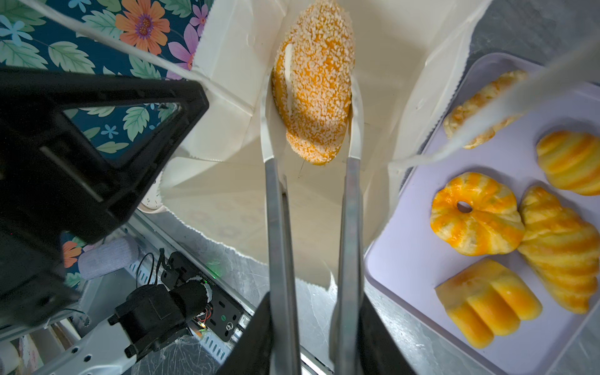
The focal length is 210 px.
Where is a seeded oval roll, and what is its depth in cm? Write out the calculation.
Location: (316, 81)
Edges: (271, 78), (351, 84)
Size in the image = √((351 − 271)² + (84 − 78)²) = 80 px
Real size ≈ 5.6 cm
Depth = focal length × real size / size in the image = 210 × 5.6 / 80 = 14.7 cm
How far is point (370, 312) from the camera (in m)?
0.08
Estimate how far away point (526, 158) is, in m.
0.30
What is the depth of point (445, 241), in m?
0.33
